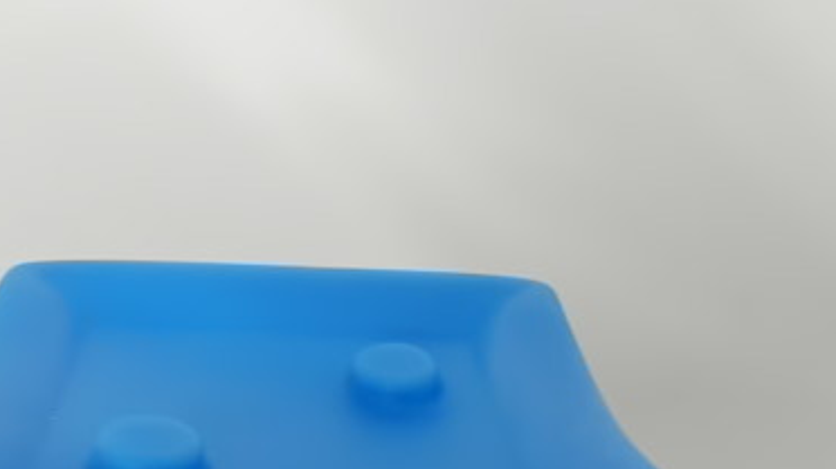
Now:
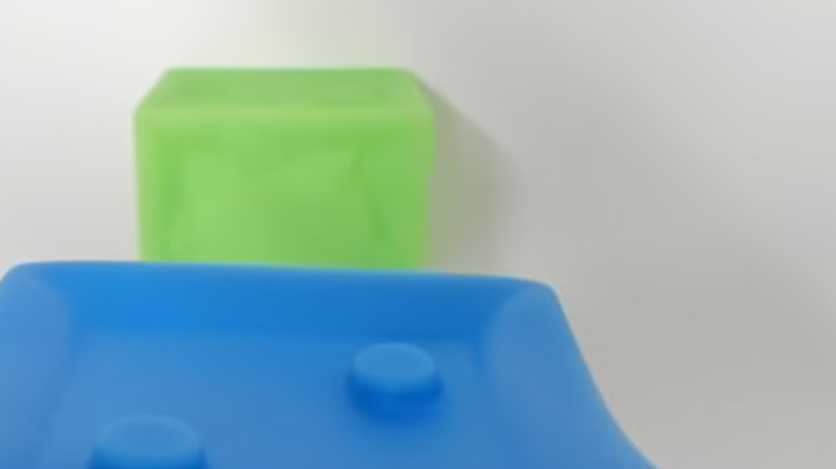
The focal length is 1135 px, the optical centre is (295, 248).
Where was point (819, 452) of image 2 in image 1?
[143, 83]
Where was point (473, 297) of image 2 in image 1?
moved
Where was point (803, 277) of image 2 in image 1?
out of view
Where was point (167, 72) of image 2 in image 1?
out of view
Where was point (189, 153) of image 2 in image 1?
out of view
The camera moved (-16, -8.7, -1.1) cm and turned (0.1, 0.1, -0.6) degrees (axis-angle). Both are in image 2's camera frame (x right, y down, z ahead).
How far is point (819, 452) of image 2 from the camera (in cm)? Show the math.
Match in image 1: (143, 83)
Lens distortion: small
With the camera's turn undone = (143, 83) rotated by (-0.1, -0.1, 0.6) degrees = (143, 83)
Parallax in x = 143 − 819 = -676 px
Pixels from centre = 143 − 295 = -152 px
Depth = (focal length × move right − pixels from centre × move ahead) / parallax = (1135 × (-16) − (-152) × (-1.1)) / (-676) = (-18160 − 167.2) / (-676) = -18327.2 / (-676) = 27.1 cm
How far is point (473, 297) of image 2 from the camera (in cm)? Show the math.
Match in image 1: it moved, so can't triangulate
Estimated depth ≈ 10.5 cm
